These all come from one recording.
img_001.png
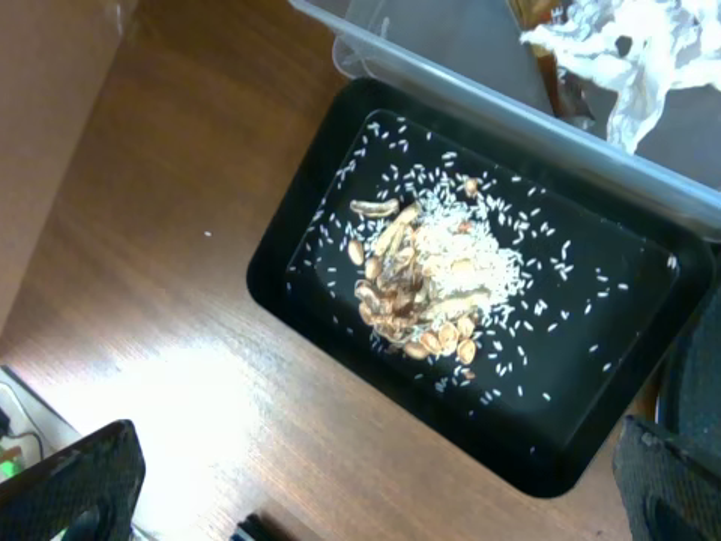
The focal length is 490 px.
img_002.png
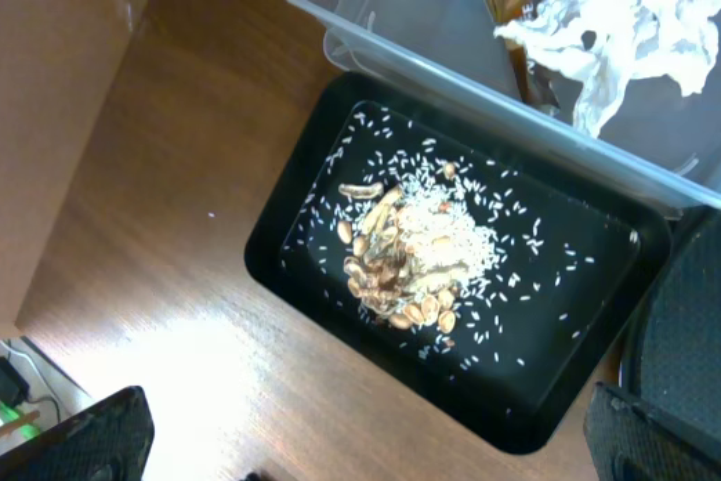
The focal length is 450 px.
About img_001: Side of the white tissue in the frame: right.
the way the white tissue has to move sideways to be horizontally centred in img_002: left.
